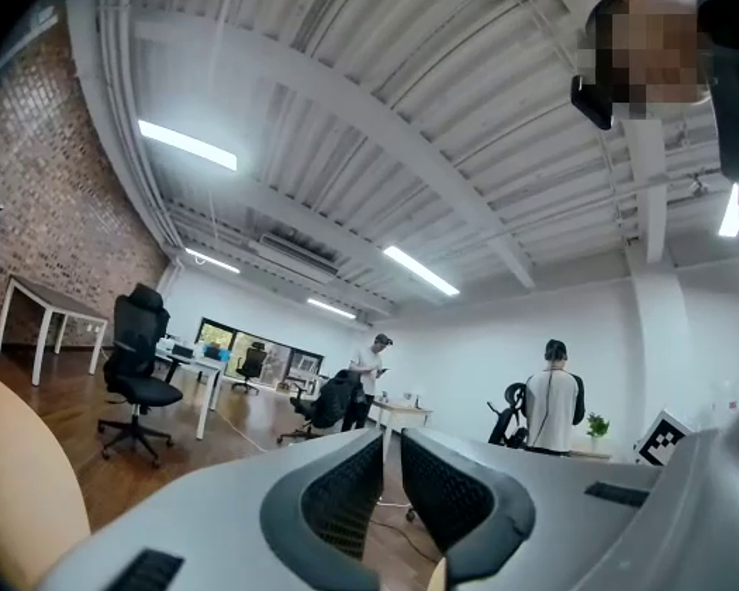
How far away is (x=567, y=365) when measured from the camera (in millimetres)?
1780

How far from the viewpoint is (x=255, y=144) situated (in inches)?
76.59

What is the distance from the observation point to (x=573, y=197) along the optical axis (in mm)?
1422

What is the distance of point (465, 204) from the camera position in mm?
1733

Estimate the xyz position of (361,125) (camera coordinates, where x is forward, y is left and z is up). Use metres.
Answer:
(1.329, 0.088, 1.216)

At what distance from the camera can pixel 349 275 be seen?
14.588 ft

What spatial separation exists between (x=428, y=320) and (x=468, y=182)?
285.4cm

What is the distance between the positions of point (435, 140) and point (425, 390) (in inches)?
142.44

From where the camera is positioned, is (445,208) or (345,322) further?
(345,322)

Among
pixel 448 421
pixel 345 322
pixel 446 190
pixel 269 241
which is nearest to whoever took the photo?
pixel 446 190

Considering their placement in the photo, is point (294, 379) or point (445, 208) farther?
point (294, 379)

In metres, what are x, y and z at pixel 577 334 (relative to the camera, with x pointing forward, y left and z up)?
(1.806, -2.462, -0.415)

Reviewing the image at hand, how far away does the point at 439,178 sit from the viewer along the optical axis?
5.196 feet

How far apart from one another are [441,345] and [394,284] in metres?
1.55

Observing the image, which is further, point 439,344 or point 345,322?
point 345,322

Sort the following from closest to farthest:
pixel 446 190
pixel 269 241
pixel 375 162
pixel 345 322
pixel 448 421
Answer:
1. pixel 446 190
2. pixel 375 162
3. pixel 448 421
4. pixel 269 241
5. pixel 345 322

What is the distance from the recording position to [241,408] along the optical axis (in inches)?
115.77

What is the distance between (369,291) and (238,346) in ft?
11.62

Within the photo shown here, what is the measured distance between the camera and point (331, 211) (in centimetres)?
277.2

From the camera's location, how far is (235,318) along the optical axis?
15.017 ft

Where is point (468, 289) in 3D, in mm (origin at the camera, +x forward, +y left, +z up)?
(3474, -1715, 132)

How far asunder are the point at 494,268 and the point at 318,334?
4342mm

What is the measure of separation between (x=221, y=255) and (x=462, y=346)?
5.29 metres
